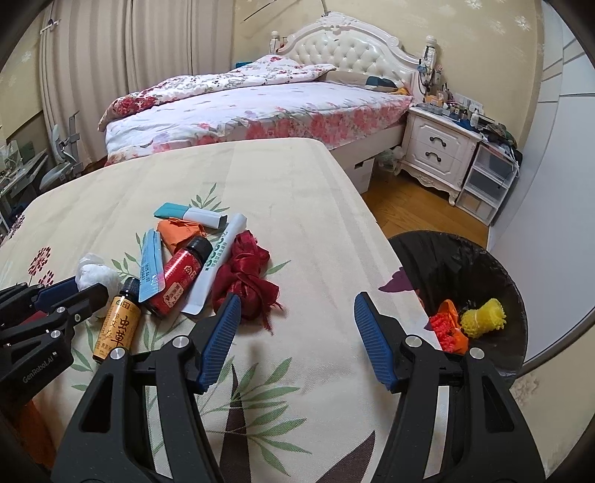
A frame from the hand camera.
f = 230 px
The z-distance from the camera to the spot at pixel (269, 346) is 5.1 in.
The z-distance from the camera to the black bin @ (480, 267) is 11.2 in.
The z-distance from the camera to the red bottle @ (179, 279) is 5.6 in.
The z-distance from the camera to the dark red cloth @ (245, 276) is 5.5 in.
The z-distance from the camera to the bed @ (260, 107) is 25.5 in.
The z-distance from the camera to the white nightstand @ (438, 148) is 48.9 in.
